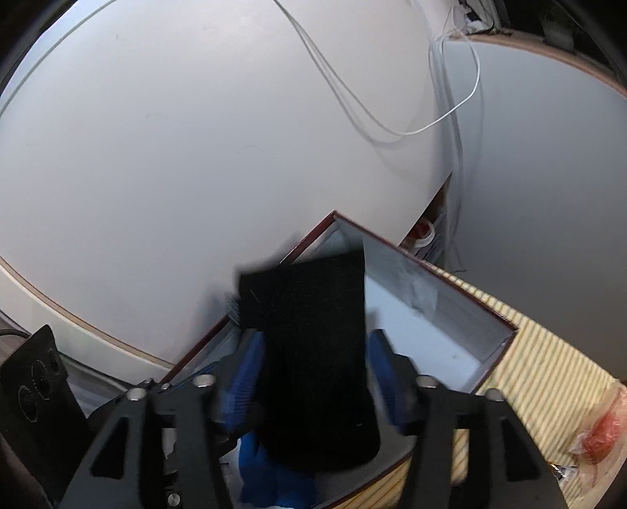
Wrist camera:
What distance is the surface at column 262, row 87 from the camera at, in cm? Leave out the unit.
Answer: 16.3
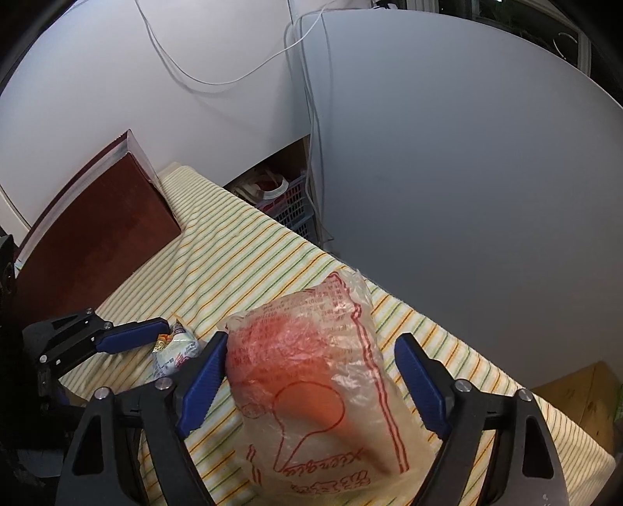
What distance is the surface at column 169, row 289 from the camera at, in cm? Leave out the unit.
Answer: 17.0
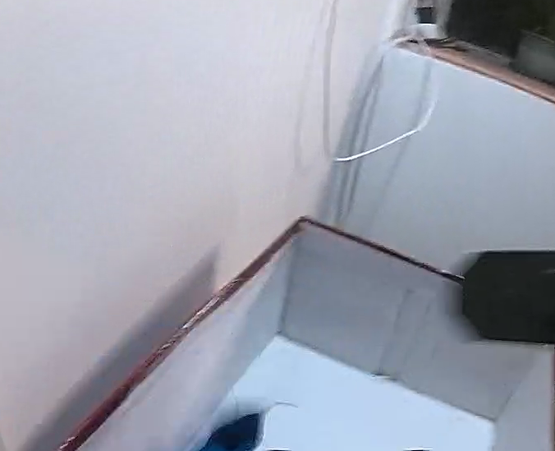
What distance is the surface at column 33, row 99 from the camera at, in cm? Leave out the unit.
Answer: 13.1
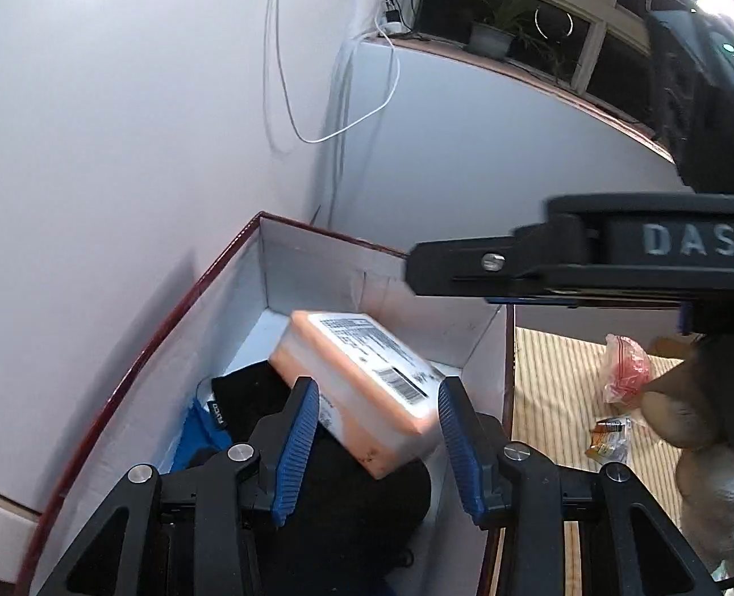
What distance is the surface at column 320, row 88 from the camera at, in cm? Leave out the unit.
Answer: 41.6
